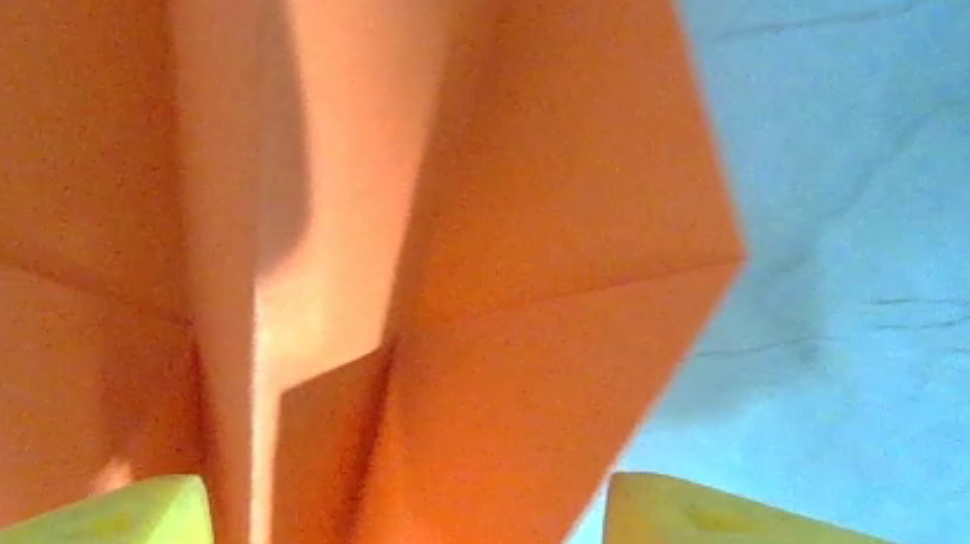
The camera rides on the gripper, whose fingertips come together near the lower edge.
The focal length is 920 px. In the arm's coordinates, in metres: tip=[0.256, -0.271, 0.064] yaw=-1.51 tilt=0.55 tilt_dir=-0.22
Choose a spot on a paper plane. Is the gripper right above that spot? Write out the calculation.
Paper plane: pixel (319, 84)
Going straight down, the gripper lands at: (370, 464)
Error right in the picture ≈ -0.008 m
Error up in the picture ≈ 0.047 m
Picture right, in the arm's axes = (cos(yaw), sin(yaw)) = (cos(-1.51), sin(-1.51)) = (0.061, -0.998)
Picture up, in the arm's axes = (-sin(yaw), cos(yaw)) = (0.998, 0.061)
Move = error right × picture right + error up × picture up = -0.008 × (0.061, -0.998) + 0.047 × (0.998, 0.061) = (0.046, 0.011) m
New position = tip + move = (0.256, -0.271) + (0.046, 0.011) = (0.302, -0.260) m
Length of the move = √(0.046² + 0.011²) = 0.047 m
Lined up (within 0.02 m)? 0.047 ≥ 0.02, so no
